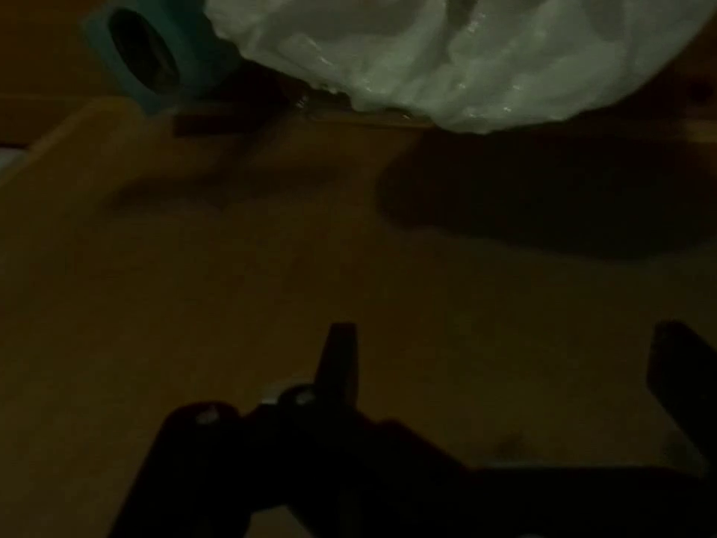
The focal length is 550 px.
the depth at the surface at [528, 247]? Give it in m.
0.451
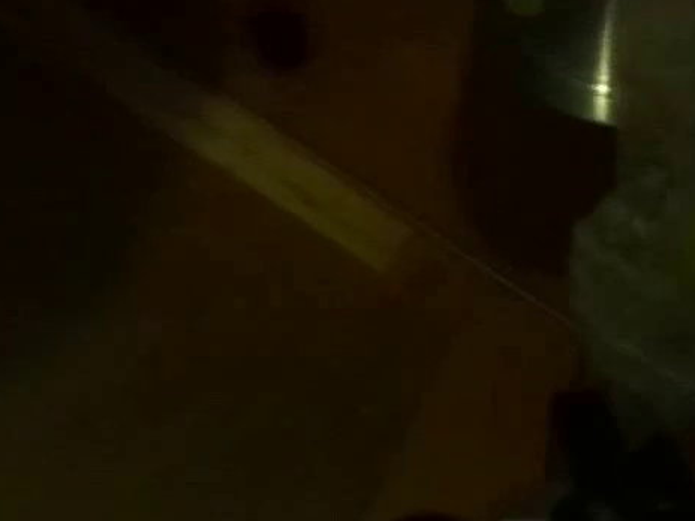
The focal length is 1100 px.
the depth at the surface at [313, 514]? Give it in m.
0.272
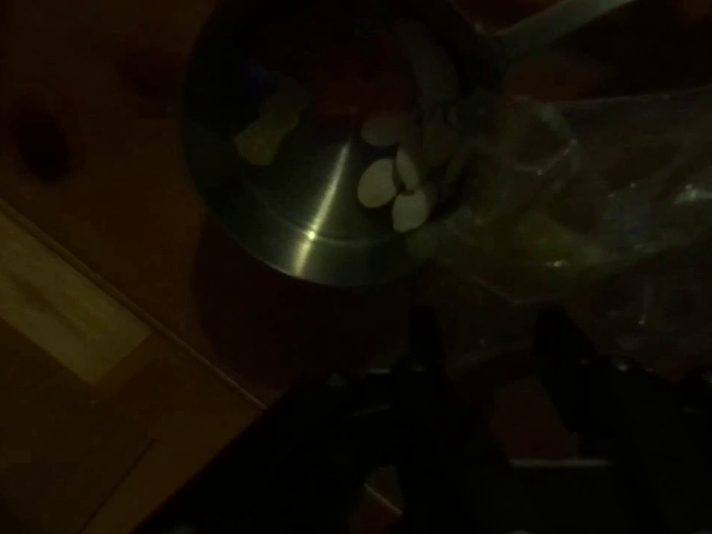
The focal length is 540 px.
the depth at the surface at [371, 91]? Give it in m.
0.174
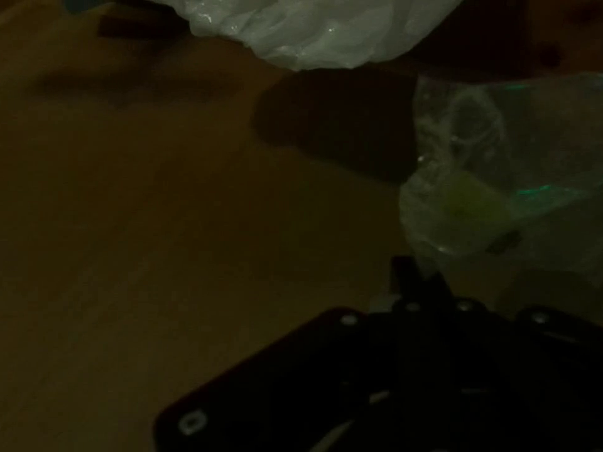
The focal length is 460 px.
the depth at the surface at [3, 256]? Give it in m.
0.411
